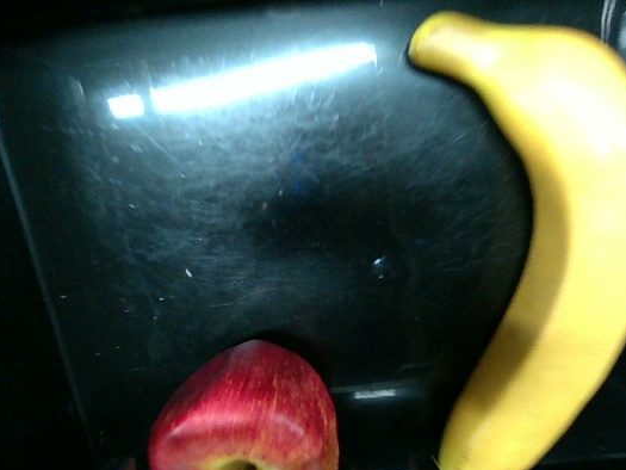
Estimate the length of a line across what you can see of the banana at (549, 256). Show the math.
True span ≈ 15.0 cm
Edges: (532, 25), (562, 433)
Apparent span = √((562 - 532)² + (433 - 25)²) = 409 px
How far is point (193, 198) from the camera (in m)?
0.19
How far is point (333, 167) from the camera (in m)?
0.18
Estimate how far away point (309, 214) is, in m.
0.19
